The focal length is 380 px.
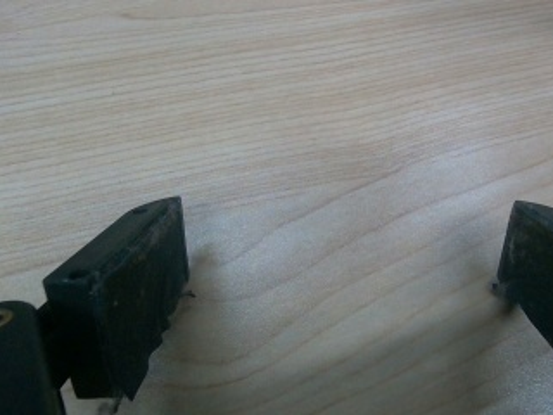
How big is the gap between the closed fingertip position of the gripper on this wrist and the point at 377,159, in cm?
2.6

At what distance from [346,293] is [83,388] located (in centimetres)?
6.3

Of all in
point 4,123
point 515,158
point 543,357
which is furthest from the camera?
point 4,123

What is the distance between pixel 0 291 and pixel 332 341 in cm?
9.1

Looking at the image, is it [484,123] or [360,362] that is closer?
[360,362]

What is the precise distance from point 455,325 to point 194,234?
76 mm

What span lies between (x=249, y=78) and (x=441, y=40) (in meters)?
0.074

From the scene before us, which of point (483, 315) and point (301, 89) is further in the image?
point (301, 89)

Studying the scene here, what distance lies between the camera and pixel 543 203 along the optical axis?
10.7cm

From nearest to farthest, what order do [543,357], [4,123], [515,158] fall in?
1. [543,357]
2. [515,158]
3. [4,123]

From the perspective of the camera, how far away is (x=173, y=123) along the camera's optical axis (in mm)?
129

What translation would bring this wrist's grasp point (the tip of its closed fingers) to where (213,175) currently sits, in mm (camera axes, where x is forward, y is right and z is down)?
(7, -39, -18)

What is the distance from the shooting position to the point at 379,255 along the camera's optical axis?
10.4 centimetres

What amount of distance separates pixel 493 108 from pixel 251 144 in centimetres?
8.4

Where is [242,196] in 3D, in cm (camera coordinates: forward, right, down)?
(11.5, -1.0, -0.3)

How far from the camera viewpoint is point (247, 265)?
0.106 meters

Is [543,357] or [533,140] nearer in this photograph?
[543,357]

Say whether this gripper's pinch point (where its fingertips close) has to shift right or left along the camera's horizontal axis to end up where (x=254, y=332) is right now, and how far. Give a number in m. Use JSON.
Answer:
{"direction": "left", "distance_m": 0.025}

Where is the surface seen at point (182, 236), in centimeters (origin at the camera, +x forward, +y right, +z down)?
(9.2, -2.2, 0.7)

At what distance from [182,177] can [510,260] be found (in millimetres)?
94

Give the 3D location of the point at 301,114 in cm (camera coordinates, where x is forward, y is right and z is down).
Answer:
(12.7, 0.9, -3.1)

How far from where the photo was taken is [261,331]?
3.87 inches

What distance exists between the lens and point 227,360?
3.78 inches

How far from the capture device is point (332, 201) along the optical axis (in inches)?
4.42

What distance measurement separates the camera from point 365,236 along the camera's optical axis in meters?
0.107

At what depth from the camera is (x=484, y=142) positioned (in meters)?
0.117

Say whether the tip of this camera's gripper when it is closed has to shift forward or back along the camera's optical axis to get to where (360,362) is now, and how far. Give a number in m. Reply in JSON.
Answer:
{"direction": "back", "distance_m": 0.019}
